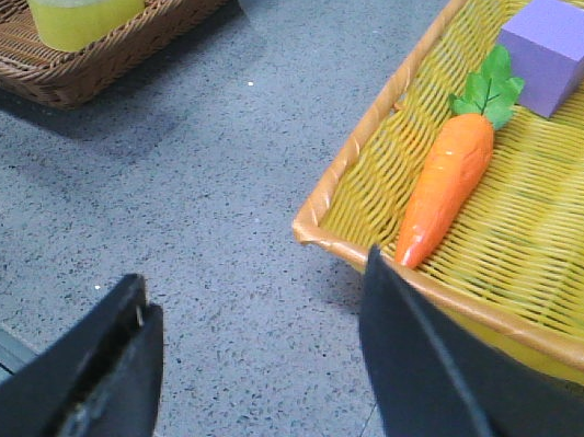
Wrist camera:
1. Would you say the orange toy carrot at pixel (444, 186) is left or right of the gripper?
From what I can see, right.
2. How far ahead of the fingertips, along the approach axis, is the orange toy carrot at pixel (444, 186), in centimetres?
Roughly 21.9 centimetres ahead of the tips.
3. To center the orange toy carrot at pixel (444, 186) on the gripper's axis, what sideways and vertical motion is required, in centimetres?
Move the gripper 12.1 centimetres to the right and 6.4 centimetres down.
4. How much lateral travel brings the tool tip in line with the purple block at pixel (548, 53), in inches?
8.4 inches to the right.
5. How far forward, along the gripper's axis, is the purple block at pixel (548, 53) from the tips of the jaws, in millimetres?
Around 302 millimetres to go.
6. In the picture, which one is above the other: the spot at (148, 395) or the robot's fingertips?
In the picture, the robot's fingertips are above the spot at (148, 395).
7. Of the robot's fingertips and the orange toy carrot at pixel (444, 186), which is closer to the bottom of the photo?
The robot's fingertips are closer to the bottom edge than the orange toy carrot at pixel (444, 186).
